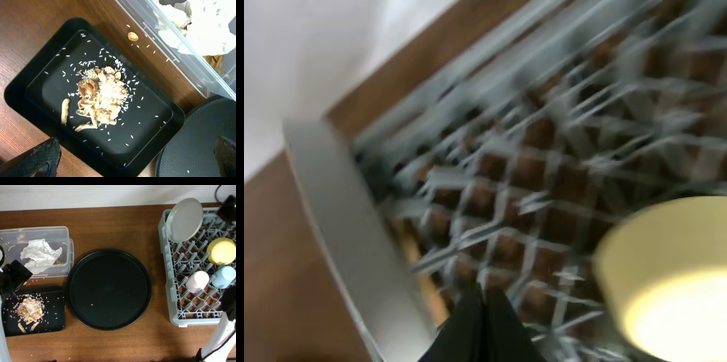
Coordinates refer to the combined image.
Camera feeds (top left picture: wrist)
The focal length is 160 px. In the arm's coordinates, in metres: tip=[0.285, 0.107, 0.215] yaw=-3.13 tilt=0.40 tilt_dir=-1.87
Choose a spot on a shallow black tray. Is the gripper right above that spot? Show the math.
Shallow black tray: at (25, 93)
Going straight down, the gripper lands at: (124, 97)
Error right in the image ≈ -0.182 m
Error up in the image ≈ 0.007 m
Image right, in the arm's axes = (cos(yaw), sin(yaw)) = (cos(-3.13), sin(-3.13)) = (-1.000, -0.012)
Image up, in the arm's axes = (-sin(yaw), cos(yaw)) = (0.012, -1.000)
Move = error right * image right + error up * image up = -0.182 * (-1.000, -0.012) + 0.007 * (0.012, -1.000) = (0.182, -0.005) m
Goal = tip + move = (0.285, 0.107) + (0.182, -0.005) = (0.467, 0.102) m
Length of the move = sqrt(0.182^2 + (-0.005)^2) = 0.182 m
Lined up (within 0.02 m)? 0.182 >= 0.02, so no
